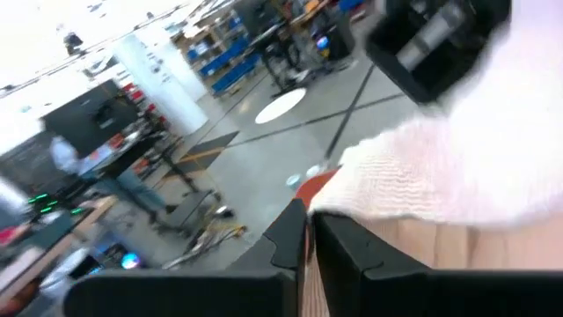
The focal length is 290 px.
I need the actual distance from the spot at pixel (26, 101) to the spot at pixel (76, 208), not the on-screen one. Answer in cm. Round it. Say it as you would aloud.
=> Two hundred eighty-four centimetres
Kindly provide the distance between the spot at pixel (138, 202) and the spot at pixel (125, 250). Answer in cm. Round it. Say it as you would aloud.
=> Seventy-one centimetres
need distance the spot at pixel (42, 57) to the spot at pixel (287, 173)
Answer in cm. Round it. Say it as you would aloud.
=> Three hundred ninety-eight centimetres
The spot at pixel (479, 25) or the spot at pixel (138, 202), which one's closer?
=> The spot at pixel (479, 25)
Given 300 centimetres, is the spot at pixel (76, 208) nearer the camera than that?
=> Yep
